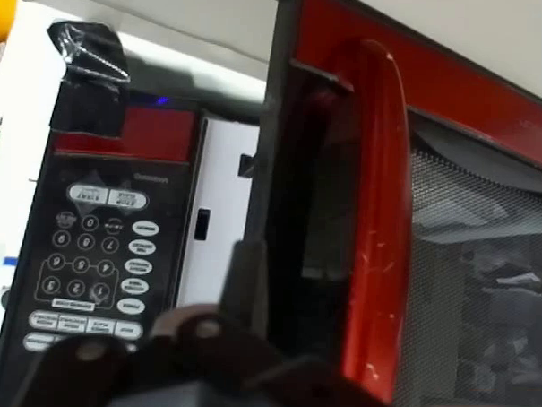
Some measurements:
Input: Distance, the spot at pixel (478, 252) to the spot at pixel (482, 155)? Measure in cm. Roughly is fine.
Output: 6
Input: Distance, the spot at pixel (114, 224) to the spot at pixel (367, 60)? Measure in cm. Roughly is fine.
Output: 23
Input: Distance, the spot at pixel (508, 117) to the spot at pixel (532, 99)? Measure in cm. Roughly is fine.
Output: 3
Input: How far into the scene is the spot at pixel (478, 252), counting from the camera? Measure in cm. Roughly is fine.
Output: 37
Input: For this photo, is the spot at pixel (482, 155) or the spot at pixel (120, 393) closer to the camera?
Output: spot at pixel (120, 393)
Input: Identify whichever of the spot at pixel (367, 60) and the spot at pixel (508, 117) lies farther from the camera.
Output: spot at pixel (508, 117)
Input: I need to know: is the spot at pixel (532, 99) over 20 cm from the camera? Write 1 for yes and 0 for no.
Output: 1
Input: Give me the depth of the spot at pixel (114, 224). Measure in cm. Roughly is fine.
Output: 45
